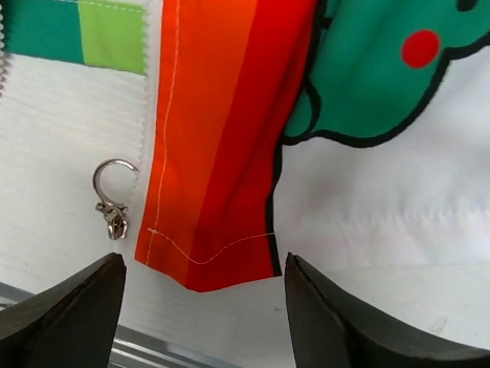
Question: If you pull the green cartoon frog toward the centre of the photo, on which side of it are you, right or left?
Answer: left

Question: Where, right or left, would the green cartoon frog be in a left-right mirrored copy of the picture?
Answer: left

